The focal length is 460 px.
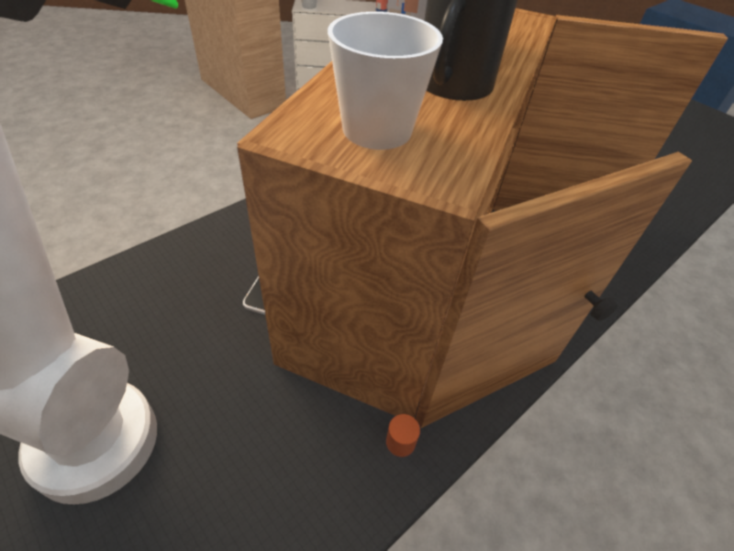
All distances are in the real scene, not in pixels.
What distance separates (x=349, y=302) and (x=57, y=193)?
208.6 cm

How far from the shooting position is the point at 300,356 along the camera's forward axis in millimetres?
546

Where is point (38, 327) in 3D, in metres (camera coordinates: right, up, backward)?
(-0.245, -0.039, -0.345)

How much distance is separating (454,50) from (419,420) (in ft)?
1.269

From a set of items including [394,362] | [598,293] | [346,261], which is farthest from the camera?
[598,293]

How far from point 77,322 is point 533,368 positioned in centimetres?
59.6

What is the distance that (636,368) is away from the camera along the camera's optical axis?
1.583 m

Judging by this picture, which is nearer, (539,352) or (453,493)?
(539,352)

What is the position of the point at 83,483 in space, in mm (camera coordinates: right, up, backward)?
(-274, -201, -450)

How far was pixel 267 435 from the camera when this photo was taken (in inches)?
20.76

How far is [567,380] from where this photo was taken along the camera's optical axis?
1.535 m

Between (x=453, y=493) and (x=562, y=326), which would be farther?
(x=453, y=493)

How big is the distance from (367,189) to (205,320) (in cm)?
38.8

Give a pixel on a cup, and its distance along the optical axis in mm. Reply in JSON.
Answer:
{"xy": [381, 81], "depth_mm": 314}

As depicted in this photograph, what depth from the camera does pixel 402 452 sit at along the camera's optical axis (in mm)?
511

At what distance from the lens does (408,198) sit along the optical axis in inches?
12.79

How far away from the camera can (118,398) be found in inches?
17.23

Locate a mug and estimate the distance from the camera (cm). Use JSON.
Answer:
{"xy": [468, 46], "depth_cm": 39.0}

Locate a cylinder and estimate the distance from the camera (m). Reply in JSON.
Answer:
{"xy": [403, 435], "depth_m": 0.500}

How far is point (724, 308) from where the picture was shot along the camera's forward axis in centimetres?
179.2
